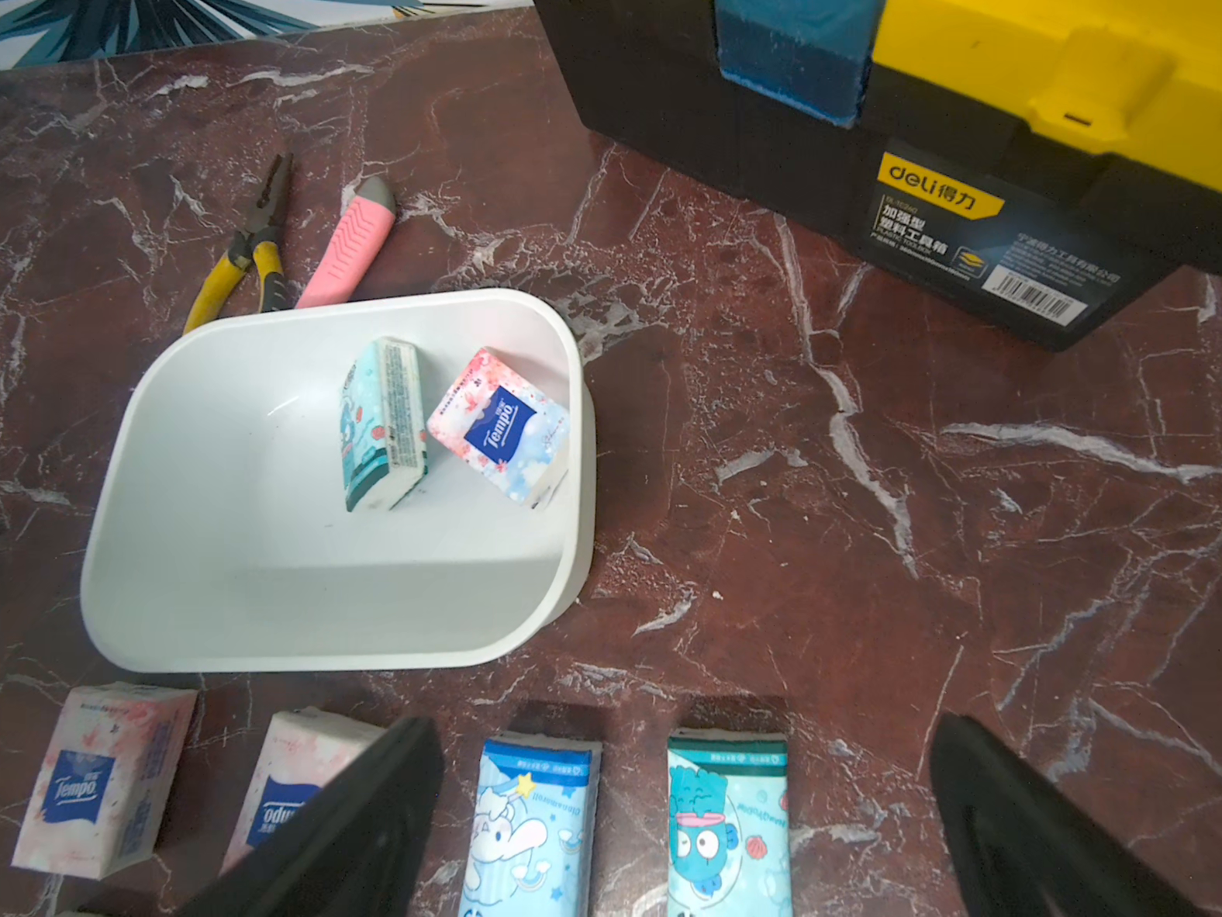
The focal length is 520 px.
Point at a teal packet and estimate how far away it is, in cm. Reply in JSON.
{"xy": [729, 769], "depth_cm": 22.6}
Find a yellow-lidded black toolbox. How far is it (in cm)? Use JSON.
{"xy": [1080, 139], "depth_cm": 16.5}
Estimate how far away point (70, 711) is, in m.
0.269
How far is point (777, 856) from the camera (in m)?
0.216
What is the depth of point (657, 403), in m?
0.304
